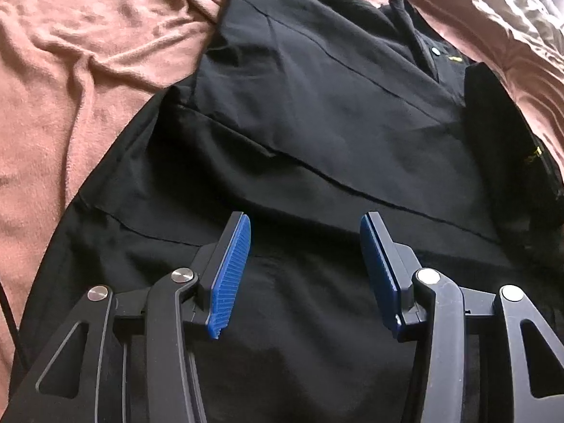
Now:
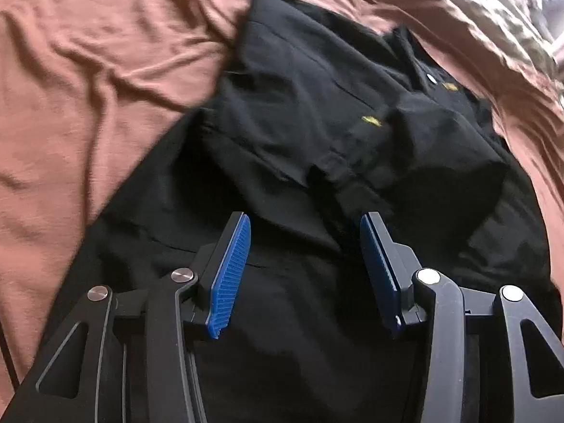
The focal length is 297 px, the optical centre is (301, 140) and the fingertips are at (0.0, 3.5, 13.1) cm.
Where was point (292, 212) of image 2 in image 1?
[281, 194]
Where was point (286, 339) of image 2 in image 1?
[276, 332]
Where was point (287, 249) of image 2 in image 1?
[274, 234]
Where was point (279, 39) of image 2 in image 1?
[264, 15]
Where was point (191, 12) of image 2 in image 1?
out of view
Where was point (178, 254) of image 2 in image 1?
[156, 244]
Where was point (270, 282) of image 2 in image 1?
[255, 271]
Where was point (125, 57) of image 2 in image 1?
[105, 45]
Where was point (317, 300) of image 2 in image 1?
[308, 289]
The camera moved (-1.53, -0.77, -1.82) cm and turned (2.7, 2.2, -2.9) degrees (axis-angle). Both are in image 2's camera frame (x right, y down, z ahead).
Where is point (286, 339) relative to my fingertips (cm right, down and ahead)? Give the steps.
Match in image 1: (276, 332)
Lens distortion: too large to triangulate
Depth ≈ 13.8 cm
Right of the camera ≈ -0.8 cm
Down from the camera ≈ 11.0 cm
From the fingertips = (right, down, depth) − fingertips = (-0.8, 11.0, 13.8) − (0.0, 3.5, 13.1) = (-0.8, 7.5, 0.7) cm
Would the fingertips close on that exact spot? no
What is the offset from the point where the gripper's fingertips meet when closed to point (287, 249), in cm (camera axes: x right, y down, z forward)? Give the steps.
Match in image 1: (274, 234)
Lens distortion: small
Corrected for the turn = (274, 234) rotated by (-2.7, -2.2, 2.9) degrees = (257, 248)
Parallax in x = 257 − 287 = -30 px
Pixels from centre = 257 − 301 = -44 px
Depth = (focal length × move right − pixels from centre × move ahead) ÷ parallax = (297 × (-1.53) − (-44) × (-1.82)) ÷ (-30) = (-454.41 − 80.08) ÷ (-30) = -534.49 ÷ (-30) = 17.8 cm
Right of the camera ≈ -0.8 cm
Down from the camera ≈ 6.8 cm
From the fingertips = (right, down, depth) − fingertips = (-0.8, 6.8, 17.8) − (0.0, 3.5, 13.1) = (-0.8, 3.3, 4.7) cm
Would the fingertips close on that exact spot? no
